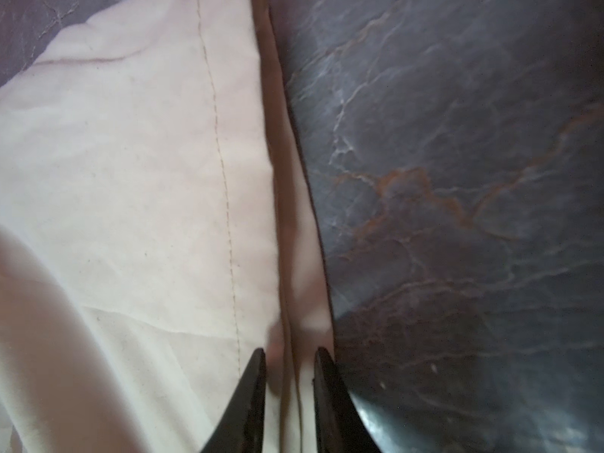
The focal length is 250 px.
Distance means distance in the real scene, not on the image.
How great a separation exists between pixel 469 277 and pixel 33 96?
0.235 metres

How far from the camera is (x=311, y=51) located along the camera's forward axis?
98 millimetres

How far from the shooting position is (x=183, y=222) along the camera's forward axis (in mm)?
105

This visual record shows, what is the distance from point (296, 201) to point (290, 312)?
41 millimetres

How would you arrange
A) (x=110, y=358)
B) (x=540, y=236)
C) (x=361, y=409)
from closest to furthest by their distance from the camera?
1. (x=540, y=236)
2. (x=361, y=409)
3. (x=110, y=358)

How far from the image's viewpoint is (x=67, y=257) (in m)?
0.136

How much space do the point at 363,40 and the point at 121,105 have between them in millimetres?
106

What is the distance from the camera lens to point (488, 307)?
80 mm

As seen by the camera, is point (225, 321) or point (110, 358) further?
point (110, 358)

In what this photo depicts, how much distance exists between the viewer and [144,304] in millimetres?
118

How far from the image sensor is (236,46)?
0.317ft

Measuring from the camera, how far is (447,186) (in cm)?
8.3

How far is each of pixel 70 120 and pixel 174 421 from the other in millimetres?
151

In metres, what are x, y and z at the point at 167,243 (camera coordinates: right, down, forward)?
(-0.060, 0.007, 0.109)

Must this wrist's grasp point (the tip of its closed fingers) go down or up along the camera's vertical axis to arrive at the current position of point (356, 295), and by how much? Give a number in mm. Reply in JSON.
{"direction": "up", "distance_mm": 25}

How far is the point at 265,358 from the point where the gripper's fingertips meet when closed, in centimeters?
0.9

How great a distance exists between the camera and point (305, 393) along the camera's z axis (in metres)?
0.098

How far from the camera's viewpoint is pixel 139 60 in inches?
4.10

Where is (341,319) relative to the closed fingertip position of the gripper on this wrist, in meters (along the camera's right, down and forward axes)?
(0.022, -0.016, 0.003)

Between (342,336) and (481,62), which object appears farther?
(342,336)

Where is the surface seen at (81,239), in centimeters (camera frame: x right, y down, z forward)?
(-11.8, 0.7, 12.9)

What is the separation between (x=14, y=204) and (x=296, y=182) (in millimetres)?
181

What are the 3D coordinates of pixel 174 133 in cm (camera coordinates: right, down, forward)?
(-5.3, -3.6, 10.1)

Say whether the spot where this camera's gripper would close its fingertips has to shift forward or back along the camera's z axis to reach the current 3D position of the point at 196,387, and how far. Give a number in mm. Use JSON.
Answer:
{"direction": "forward", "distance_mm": 19}

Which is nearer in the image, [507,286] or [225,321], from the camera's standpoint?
[507,286]

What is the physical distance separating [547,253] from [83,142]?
0.189 metres

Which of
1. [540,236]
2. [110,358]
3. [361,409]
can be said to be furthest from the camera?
[110,358]
